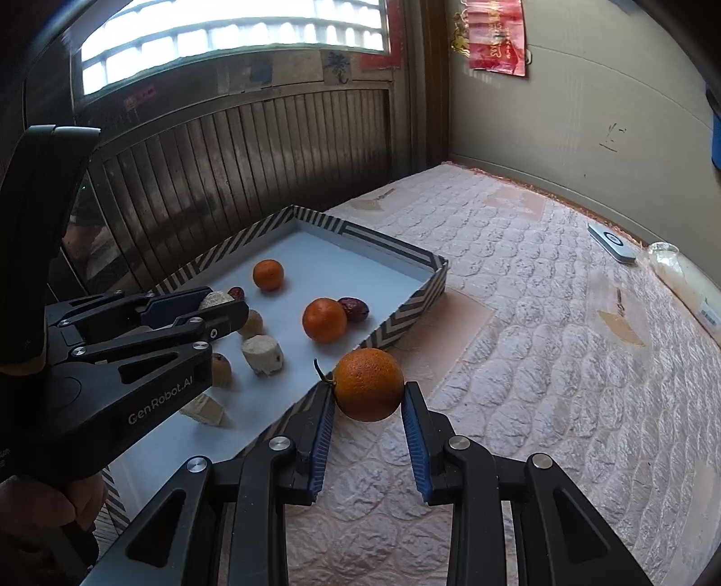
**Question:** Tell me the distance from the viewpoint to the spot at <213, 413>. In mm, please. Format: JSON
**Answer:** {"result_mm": 163}

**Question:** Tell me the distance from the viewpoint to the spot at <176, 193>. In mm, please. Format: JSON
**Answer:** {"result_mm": 303}

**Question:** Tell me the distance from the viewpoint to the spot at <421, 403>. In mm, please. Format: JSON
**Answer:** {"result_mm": 99}

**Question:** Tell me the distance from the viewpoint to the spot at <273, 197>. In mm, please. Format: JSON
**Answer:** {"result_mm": 443}

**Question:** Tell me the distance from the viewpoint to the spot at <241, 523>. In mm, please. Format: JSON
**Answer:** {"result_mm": 45}

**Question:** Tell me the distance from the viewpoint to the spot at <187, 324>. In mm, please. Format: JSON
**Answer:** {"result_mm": 114}

